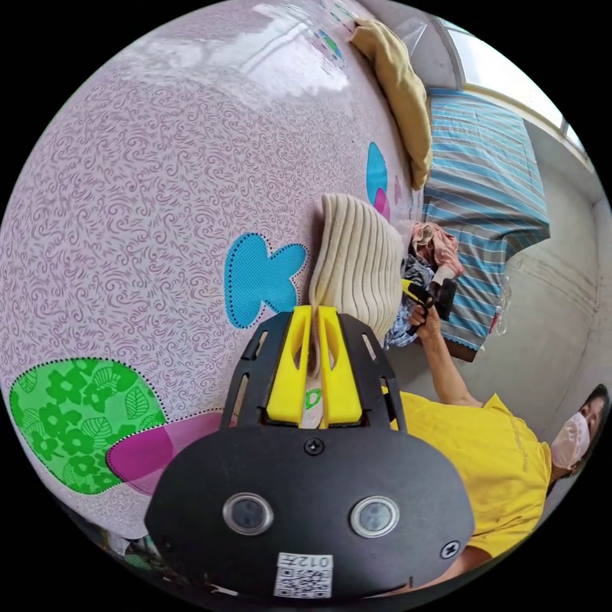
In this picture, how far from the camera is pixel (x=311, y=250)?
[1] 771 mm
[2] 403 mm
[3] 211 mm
[3] 211 mm
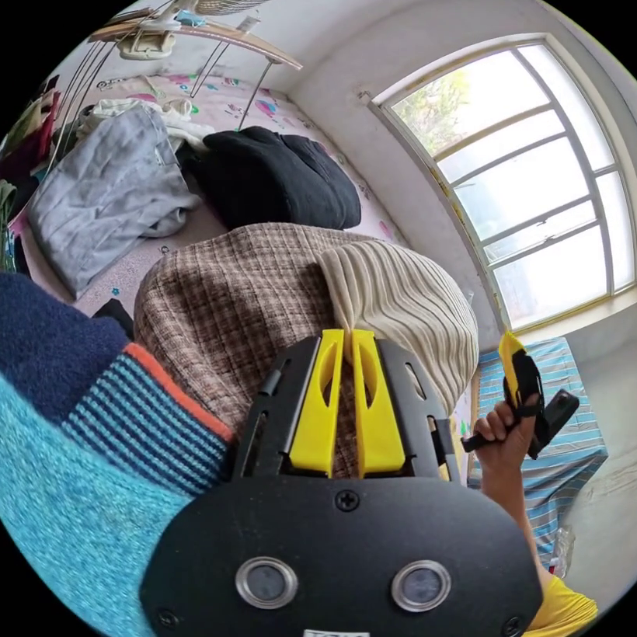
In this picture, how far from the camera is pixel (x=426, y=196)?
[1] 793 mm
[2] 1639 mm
[2] 1639 mm
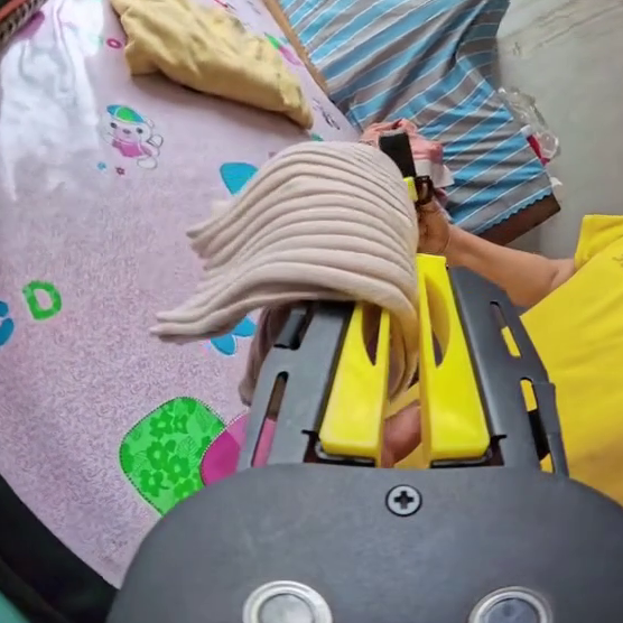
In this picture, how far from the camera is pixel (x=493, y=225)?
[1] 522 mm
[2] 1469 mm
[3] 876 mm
[2] 1469 mm
